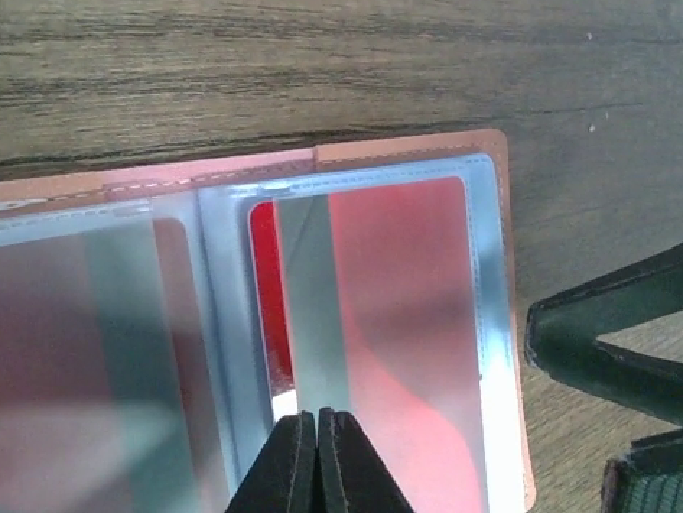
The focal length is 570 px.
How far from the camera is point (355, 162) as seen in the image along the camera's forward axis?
122 millimetres

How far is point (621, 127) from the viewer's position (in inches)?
7.28

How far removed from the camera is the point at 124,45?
96mm

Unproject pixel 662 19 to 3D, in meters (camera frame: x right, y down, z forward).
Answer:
(0.110, -0.081, 0.195)

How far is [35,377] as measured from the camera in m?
0.083

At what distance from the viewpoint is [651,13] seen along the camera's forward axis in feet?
0.628

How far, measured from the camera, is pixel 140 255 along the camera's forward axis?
0.091m

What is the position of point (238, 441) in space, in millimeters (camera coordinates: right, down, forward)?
(-19, 34, 104)

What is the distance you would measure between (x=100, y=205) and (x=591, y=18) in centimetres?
15.6

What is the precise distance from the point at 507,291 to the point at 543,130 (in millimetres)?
52

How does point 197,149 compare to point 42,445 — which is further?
point 197,149

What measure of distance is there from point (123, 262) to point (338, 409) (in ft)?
0.167

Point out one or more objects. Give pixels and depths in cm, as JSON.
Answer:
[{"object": "red credit card", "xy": [409, 324], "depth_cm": 12.2}]

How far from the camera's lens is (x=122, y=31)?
9.5 cm

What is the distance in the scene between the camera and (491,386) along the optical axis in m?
0.139

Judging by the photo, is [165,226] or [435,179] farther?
[435,179]

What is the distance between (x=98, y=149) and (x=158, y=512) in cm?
6.3
